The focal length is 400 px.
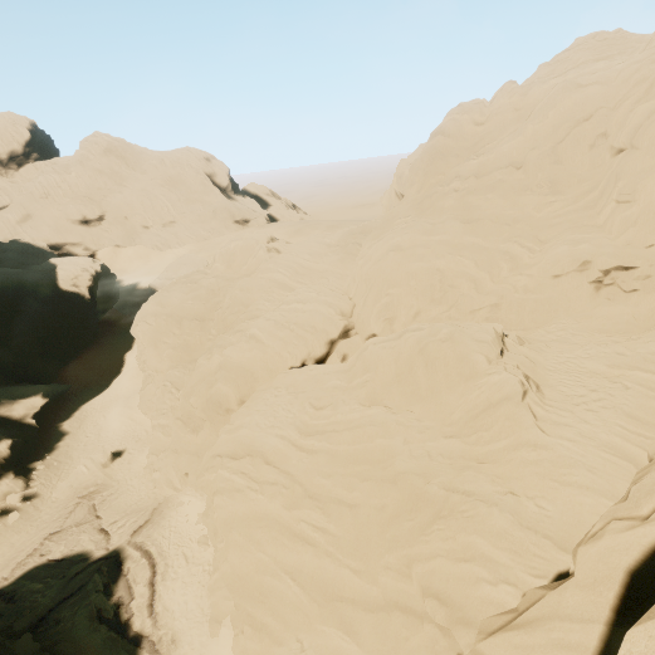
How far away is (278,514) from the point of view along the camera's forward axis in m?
19.2

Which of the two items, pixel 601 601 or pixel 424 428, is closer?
pixel 601 601

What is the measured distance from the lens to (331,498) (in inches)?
717

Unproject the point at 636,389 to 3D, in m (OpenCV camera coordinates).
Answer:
(12.07, 2.39, 15.06)

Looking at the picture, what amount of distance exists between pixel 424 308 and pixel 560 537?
15.5m

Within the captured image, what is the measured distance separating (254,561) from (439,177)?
26424 millimetres

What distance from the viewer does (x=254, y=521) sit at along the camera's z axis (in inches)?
775

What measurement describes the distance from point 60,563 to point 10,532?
6016 mm

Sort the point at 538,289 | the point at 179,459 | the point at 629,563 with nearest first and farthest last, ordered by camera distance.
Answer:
the point at 629,563, the point at 538,289, the point at 179,459

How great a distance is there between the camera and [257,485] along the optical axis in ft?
66.0

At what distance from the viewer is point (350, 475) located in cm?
1834

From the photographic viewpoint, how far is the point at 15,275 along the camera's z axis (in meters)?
55.9

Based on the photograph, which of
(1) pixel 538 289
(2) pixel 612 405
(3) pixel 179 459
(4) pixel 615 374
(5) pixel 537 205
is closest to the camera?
(2) pixel 612 405

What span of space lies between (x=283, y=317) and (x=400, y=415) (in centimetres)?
1274

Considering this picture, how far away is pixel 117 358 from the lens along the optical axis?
55.1 m

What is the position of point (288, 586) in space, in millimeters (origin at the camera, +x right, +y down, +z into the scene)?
(-1592, 11017, 17842)

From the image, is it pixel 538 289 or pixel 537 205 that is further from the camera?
pixel 537 205

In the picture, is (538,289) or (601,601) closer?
(601,601)

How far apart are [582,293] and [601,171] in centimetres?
750

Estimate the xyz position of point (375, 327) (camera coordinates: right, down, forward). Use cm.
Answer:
(325, -3, 2661)

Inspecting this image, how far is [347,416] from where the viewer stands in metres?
20.1

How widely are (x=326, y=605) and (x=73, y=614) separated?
712 inches

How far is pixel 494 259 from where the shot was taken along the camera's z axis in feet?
74.8
